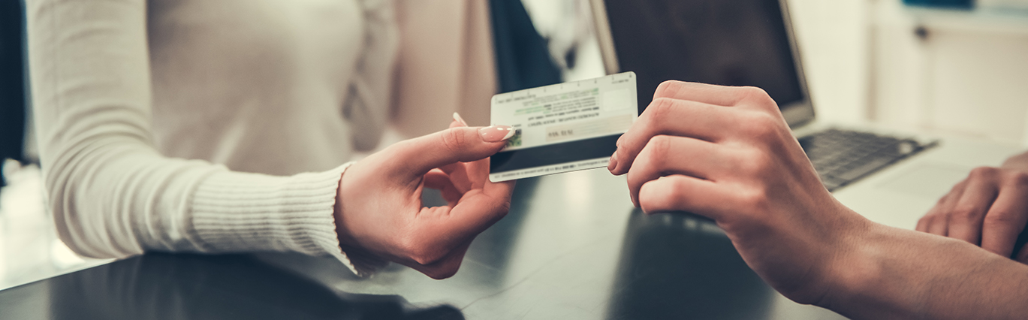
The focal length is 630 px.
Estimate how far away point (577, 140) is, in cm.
37.4
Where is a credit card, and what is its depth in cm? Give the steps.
Location: (562, 125)
Opposite edges: (489, 158), (634, 98)
Span in pixels = √((634 − 489)² + (158 − 98)²) = 157 px
Physical span ≈ 9.4 cm
Depth = focal length × physical span / span in pixels = 630 × 9.4 / 157 = 37.7 cm
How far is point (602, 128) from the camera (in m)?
0.372
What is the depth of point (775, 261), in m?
0.302
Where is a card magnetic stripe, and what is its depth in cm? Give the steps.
Location: (554, 153)
Opposite edges: (489, 164), (616, 144)
Span in pixels = √((616 − 489)² + (164 − 144)²) = 129 px
Physical span ≈ 7.6 cm
Depth = focal length × physical span / span in pixels = 630 × 7.6 / 129 = 37.1 cm
